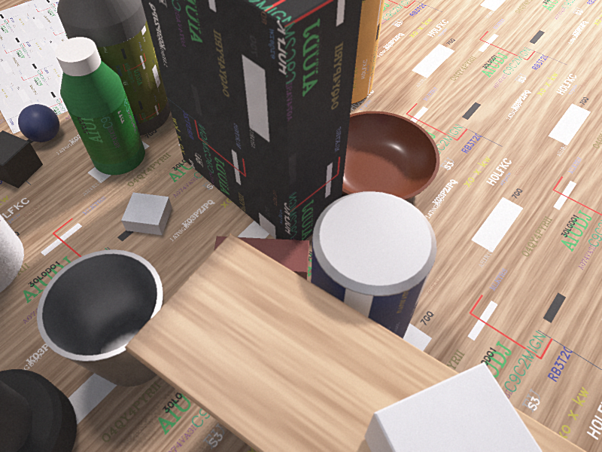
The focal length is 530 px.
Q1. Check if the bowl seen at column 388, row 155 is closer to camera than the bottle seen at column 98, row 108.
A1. no

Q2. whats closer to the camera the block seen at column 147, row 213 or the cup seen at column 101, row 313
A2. the cup

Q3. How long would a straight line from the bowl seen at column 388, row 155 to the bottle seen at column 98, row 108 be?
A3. 254mm

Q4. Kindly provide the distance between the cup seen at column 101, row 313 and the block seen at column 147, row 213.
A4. 98mm

